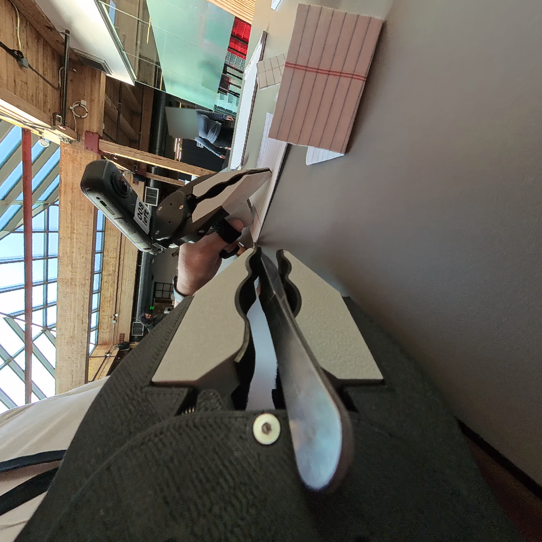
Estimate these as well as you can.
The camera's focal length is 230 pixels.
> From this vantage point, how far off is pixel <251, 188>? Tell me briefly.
The distance from the camera to pixel <251, 188> is 9.8in.
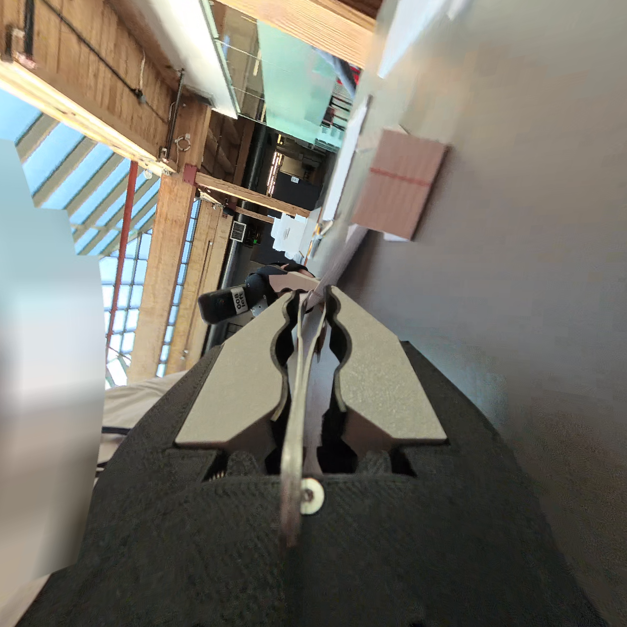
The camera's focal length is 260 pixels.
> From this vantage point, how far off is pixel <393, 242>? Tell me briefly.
The distance from the camera to pixel <393, 242> is 8.6in.
